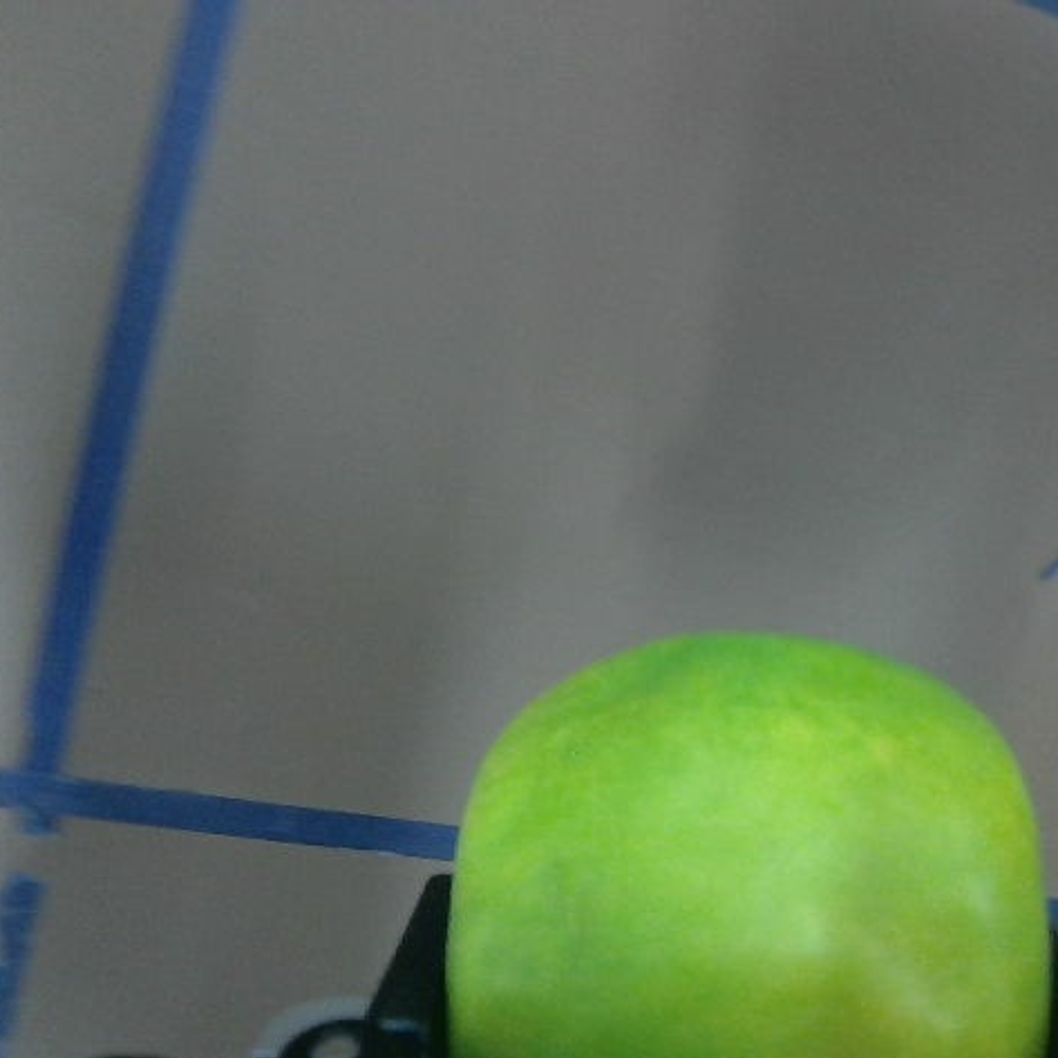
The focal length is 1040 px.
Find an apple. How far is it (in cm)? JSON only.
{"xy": [750, 855], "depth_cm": 13.9}
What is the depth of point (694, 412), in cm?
25.1
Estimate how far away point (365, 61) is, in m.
0.218
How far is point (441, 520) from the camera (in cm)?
24.4
